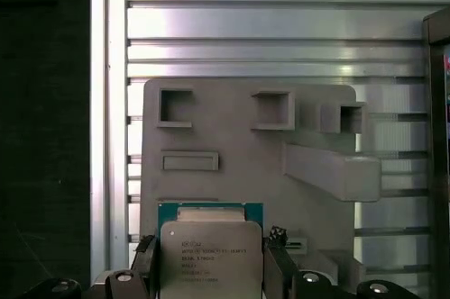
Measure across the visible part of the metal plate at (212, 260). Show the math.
Real size: about 4.2 cm
Opposite edges: (161, 267), (261, 267)
Size in pixels = 261 - 161 = 100 px
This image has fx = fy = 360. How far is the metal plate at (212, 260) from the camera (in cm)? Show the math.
Distance from the camera = focal length * real size / size in pixels = 360 * 4.2 / 100 = 15.1 cm
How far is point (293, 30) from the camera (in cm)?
37.3
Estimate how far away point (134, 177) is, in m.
0.364
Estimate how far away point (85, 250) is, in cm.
117.2
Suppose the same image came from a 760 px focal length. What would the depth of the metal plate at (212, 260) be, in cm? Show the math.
Distance from the camera = focal length * real size / size in pixels = 760 * 4.2 / 100 = 31.9 cm
